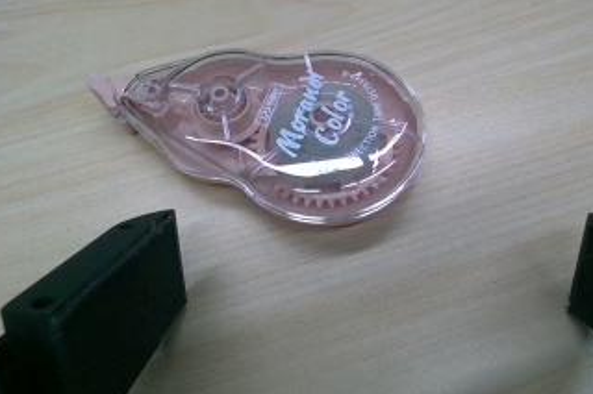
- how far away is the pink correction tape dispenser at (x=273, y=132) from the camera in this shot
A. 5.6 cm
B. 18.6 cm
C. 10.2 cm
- C
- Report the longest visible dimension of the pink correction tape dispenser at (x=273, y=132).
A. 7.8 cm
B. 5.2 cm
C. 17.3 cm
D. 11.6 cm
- A
